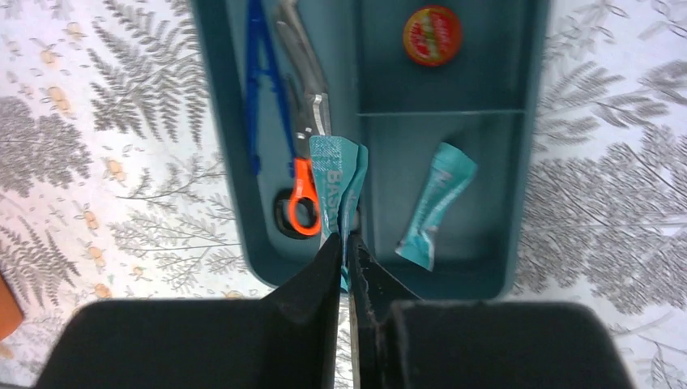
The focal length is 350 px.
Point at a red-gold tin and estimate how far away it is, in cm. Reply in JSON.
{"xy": [433, 32], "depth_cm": 15.9}
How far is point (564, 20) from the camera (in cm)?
15.3
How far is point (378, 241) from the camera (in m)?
0.220
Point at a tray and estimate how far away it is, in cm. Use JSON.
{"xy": [480, 81], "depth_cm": 16.9}
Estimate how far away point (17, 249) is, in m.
0.324
